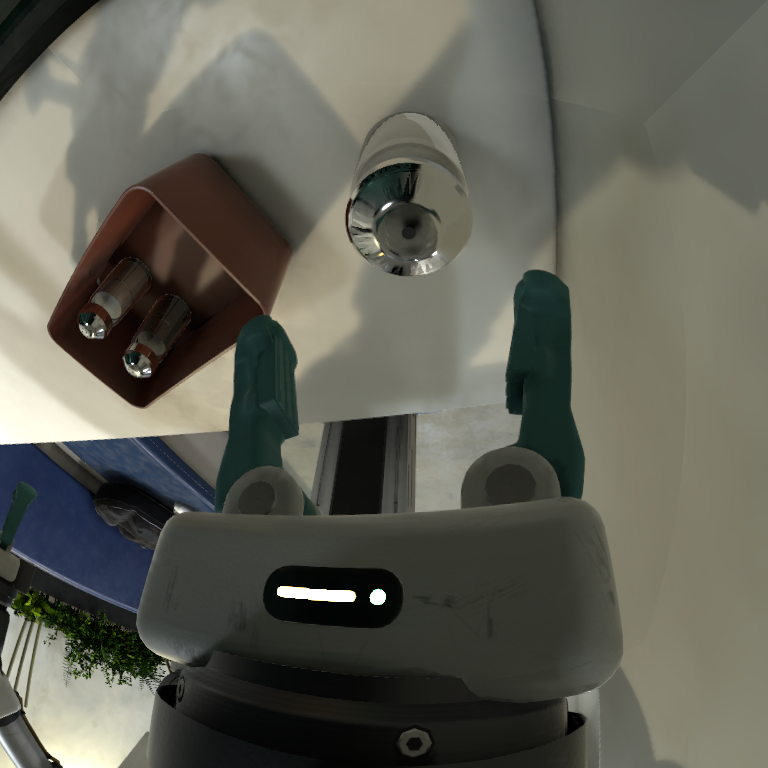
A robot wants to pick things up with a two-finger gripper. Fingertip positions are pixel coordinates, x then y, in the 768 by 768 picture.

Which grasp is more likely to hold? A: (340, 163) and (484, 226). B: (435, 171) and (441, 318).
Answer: A

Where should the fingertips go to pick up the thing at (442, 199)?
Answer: [[328, 205], [490, 209]]

